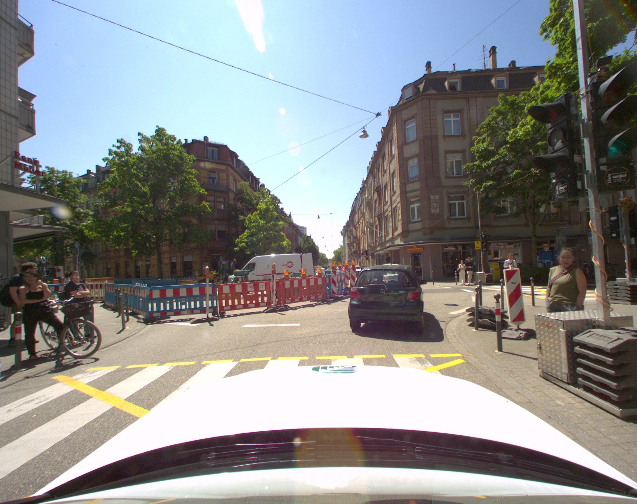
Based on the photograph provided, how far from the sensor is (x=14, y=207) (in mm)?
8459

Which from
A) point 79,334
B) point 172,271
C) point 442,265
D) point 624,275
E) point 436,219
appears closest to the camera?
point 79,334

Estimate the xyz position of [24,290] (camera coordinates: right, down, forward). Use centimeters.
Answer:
(-653, 87, 639)

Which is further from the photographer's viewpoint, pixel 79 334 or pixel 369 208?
pixel 369 208

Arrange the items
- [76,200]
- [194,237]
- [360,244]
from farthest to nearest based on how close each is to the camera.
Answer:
1. [360,244]
2. [76,200]
3. [194,237]

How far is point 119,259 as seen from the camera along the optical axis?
43546 millimetres

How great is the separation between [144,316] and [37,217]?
5.29 metres

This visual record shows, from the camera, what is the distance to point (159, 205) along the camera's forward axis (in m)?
32.4

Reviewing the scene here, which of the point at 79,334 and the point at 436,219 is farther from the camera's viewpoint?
the point at 436,219

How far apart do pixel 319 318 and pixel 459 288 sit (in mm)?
9901

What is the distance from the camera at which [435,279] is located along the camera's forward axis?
2221cm

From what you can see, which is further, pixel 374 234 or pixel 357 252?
pixel 357 252

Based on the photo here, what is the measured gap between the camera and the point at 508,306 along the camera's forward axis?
211 inches

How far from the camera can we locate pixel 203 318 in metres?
8.43

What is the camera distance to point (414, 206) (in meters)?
23.9

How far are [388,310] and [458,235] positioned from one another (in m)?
20.1

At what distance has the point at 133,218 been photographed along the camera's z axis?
87.6 ft

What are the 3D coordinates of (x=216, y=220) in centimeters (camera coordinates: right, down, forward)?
(-1285, -393, 3547)

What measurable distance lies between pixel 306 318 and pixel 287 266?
13437mm

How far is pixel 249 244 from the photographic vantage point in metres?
33.2

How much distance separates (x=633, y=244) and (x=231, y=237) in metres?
39.9

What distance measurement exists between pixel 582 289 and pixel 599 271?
19629mm

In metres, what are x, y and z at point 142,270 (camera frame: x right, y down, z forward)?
(-25.42, 2.77, 40.90)
